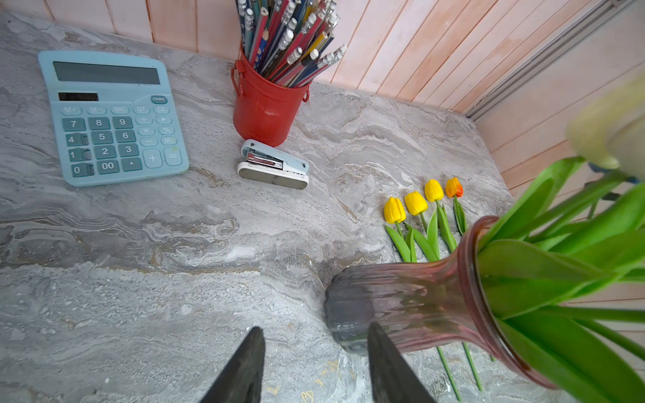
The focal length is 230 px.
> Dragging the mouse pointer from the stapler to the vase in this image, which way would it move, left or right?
right
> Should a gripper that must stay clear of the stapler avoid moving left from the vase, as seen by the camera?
yes
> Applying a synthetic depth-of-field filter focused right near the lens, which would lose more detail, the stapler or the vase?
the stapler
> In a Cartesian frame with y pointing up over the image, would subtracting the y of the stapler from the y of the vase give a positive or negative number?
negative
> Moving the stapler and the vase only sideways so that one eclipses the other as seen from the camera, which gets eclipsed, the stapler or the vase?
the stapler
